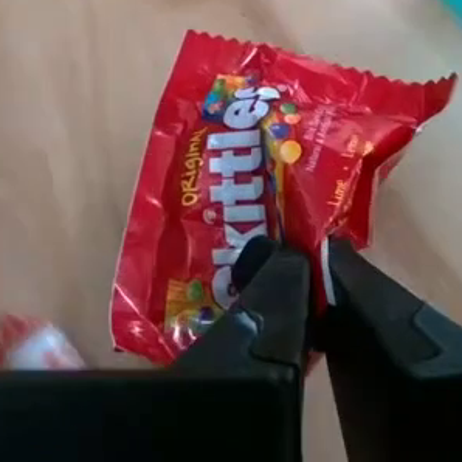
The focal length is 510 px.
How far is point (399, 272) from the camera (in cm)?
13.2
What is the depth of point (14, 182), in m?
0.14
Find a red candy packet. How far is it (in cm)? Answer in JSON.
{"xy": [284, 129], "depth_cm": 11.3}
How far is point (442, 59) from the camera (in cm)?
18.1
